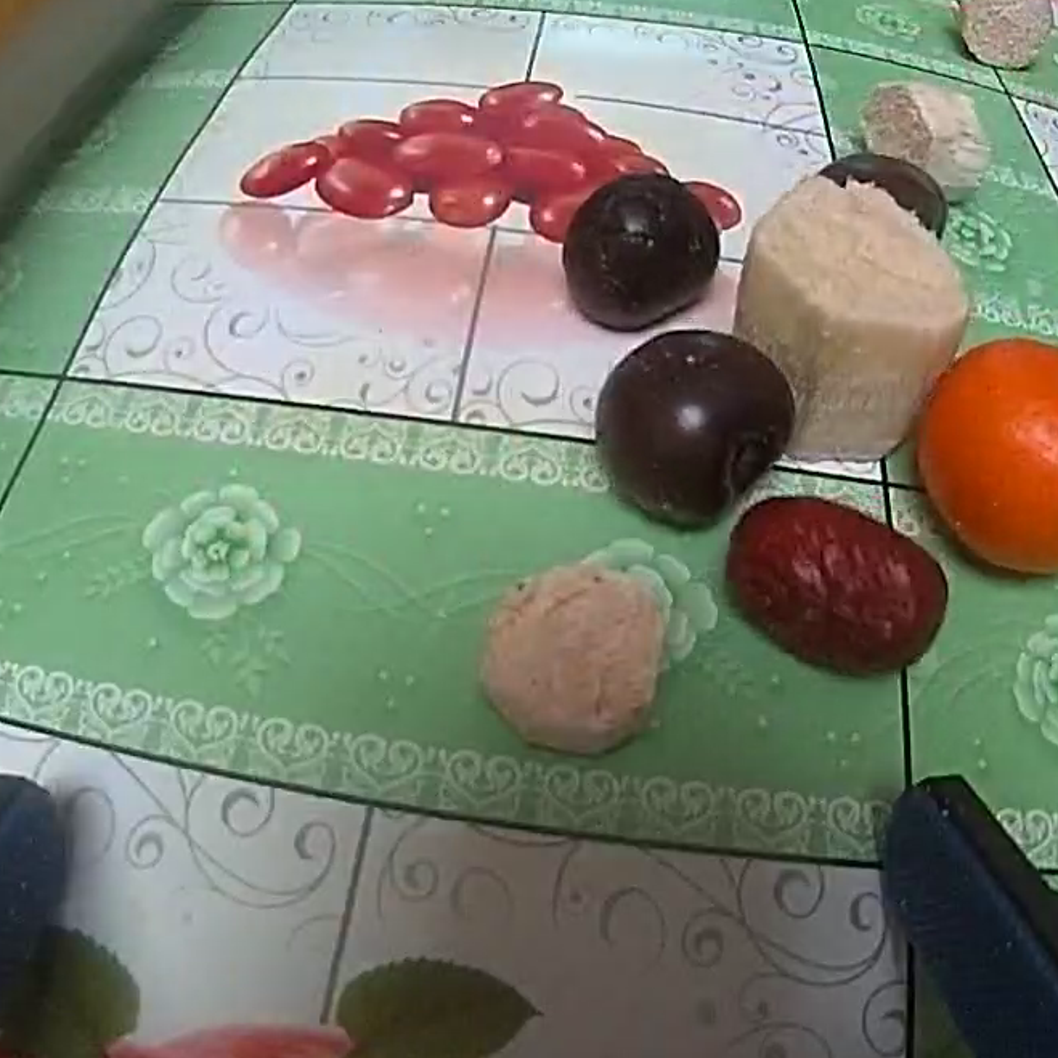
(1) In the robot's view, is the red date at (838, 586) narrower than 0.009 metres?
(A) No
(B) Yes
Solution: A
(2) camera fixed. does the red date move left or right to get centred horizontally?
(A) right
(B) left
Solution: B
